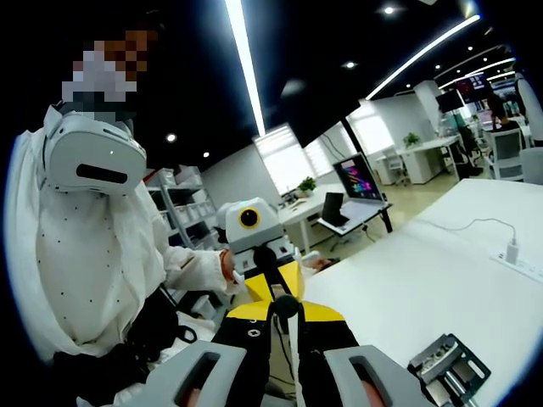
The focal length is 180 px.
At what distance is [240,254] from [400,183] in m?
4.432

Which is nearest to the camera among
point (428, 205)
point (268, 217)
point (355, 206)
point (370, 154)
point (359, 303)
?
point (268, 217)

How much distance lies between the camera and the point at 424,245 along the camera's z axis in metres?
0.451

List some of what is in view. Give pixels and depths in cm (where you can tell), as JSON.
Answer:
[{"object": "stopper", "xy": [287, 305], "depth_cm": 11.0}, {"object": "vise", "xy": [447, 359]}]

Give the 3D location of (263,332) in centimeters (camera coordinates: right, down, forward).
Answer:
(-0.7, 5.1, 6.6)

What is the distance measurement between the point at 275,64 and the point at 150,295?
3.078m

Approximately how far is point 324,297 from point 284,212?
7.053 feet

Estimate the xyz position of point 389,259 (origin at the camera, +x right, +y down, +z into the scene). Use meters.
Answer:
(0.363, 0.146, 0.506)

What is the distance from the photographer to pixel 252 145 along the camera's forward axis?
14.061 feet

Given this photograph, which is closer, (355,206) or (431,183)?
(355,206)

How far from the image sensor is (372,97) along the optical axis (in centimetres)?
390.6

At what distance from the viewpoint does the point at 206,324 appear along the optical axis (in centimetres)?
27.5

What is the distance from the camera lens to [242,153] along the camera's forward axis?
4302mm

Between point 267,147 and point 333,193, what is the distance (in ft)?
12.814

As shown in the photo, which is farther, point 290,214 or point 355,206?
point 290,214

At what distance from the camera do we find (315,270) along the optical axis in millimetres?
934

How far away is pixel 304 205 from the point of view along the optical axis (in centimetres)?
241.5

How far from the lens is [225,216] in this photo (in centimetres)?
24.8
